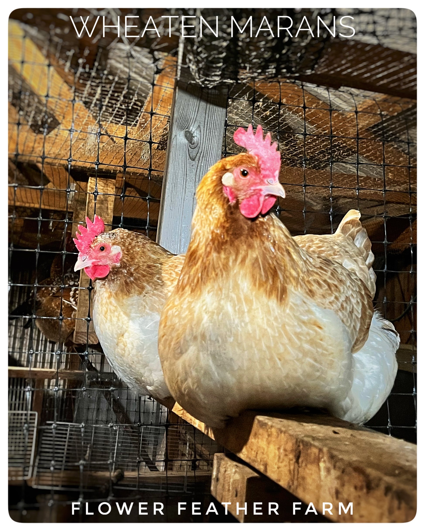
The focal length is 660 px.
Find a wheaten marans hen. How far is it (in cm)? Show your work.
Position in the image: (271, 304)
Endpoints: (215, 164), (313, 406)
Apparent size = √((313 − 215)² + (406 − 164)²) = 261 px
Physical size ≈ 30.0 cm
Distance from the camera = focal length × physical size ÷ apparent size = 660 × 30.0 ÷ 261 = 75.9 cm
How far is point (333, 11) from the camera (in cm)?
80.7
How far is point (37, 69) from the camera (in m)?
0.81
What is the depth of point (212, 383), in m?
0.74
